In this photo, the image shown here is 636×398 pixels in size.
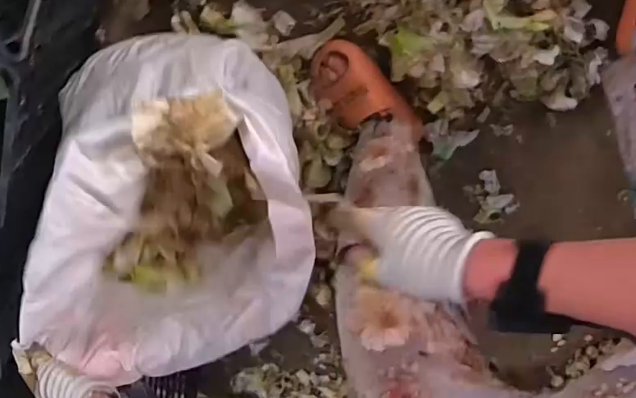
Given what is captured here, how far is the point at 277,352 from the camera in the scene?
1.380 m

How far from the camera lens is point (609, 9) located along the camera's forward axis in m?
0.696

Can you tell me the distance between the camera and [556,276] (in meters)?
0.318

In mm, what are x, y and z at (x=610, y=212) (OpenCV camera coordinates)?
(666, 48, 1022)

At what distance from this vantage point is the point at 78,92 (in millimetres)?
670

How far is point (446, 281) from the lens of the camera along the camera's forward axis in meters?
0.366

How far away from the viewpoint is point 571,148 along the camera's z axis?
0.898 meters

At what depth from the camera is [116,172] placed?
0.509 meters

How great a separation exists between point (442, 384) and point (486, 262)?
16.6 centimetres

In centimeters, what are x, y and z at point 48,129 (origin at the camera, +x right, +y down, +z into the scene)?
(-42.4, -9.0, 70.1)

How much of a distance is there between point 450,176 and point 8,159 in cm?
77.8

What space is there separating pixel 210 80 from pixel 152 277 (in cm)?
29.7

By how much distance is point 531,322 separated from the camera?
0.342 m

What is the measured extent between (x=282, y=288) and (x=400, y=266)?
248 millimetres

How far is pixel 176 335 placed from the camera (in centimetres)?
56.4

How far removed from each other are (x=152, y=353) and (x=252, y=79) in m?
0.366

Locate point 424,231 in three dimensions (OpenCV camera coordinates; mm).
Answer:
(82, 26, 387)
